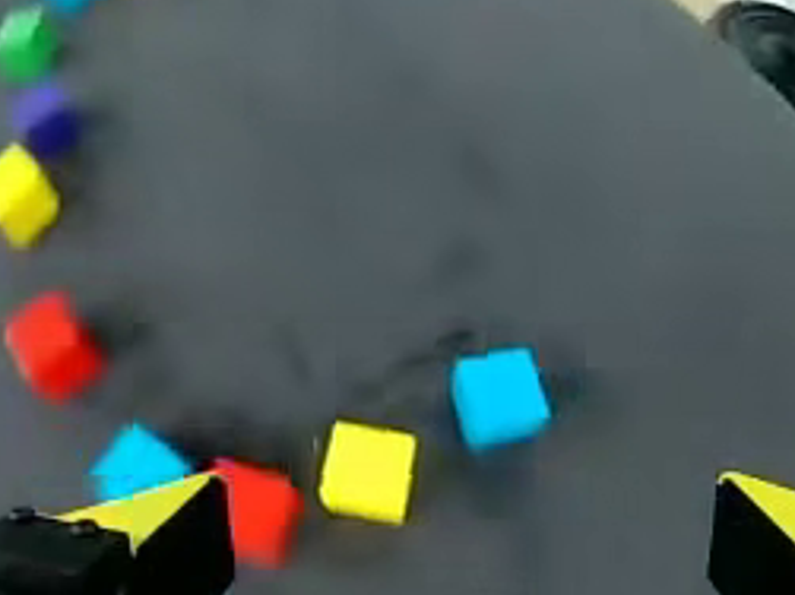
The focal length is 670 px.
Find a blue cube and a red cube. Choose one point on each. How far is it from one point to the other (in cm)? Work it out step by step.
Blue cube: pixel (498, 390), depth ≈ 25.4 cm
Red cube: pixel (49, 343), depth ≈ 23.2 cm
Gap across the image ≈ 18.7 cm
Depth gap = 25.4 - 23.2 = 2.2 cm
Total distance = √(gap across the image² + depth gap²) = √(18.7² + 2.2²) = 18.8 cm
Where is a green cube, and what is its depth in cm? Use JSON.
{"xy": [26, 36], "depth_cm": 31.9}
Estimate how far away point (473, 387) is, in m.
0.254
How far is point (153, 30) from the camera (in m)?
0.372
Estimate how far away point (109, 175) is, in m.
0.313
